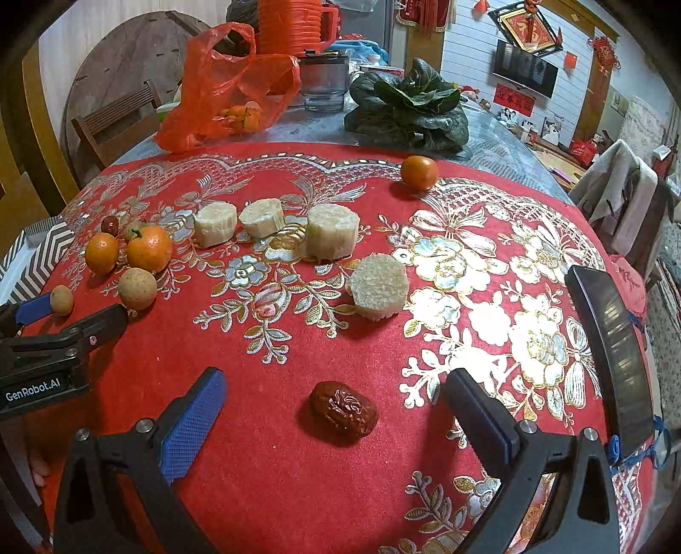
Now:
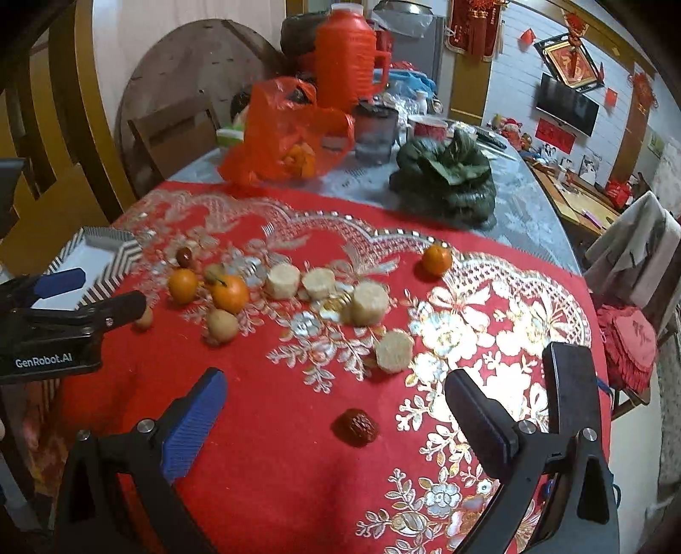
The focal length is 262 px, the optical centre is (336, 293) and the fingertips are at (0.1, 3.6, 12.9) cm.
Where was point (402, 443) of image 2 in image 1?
[417, 429]
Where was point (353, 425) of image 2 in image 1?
[330, 410]
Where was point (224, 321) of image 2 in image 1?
[136, 279]
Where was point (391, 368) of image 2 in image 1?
[379, 309]
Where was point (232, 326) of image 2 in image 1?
[146, 285]
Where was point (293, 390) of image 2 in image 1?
[231, 366]
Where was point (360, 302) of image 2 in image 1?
[318, 225]
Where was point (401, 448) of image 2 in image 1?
[417, 437]
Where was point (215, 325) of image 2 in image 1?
[125, 286]
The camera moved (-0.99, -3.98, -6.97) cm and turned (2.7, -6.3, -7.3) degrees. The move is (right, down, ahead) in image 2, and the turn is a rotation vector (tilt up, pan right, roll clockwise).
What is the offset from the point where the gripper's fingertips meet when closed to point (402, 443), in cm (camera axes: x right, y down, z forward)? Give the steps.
Match in image 1: (417, 429)
Lens distortion: too large to triangulate
Estimated depth ≈ 16.3 cm
Right of the camera ≈ 4.8 cm
Down from the camera ≈ 10.9 cm
Offset = (right, down, depth) − fingertips = (4.8, 10.9, 16.3) − (0.1, 3.6, 12.9) = (4.7, 7.3, 3.4) cm
Between the fingers? no
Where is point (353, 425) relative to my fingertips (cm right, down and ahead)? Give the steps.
Match in image 1: (330, 410)
Lens distortion: too large to triangulate
Estimated depth ≈ 16.2 cm
Right of the camera ≈ 1.1 cm
Down from the camera ≈ 8.9 cm
Offset = (right, down, depth) − fingertips = (1.1, 8.9, 16.2) − (0.1, 3.6, 12.9) = (1.0, 5.3, 3.3) cm
Between the fingers? no
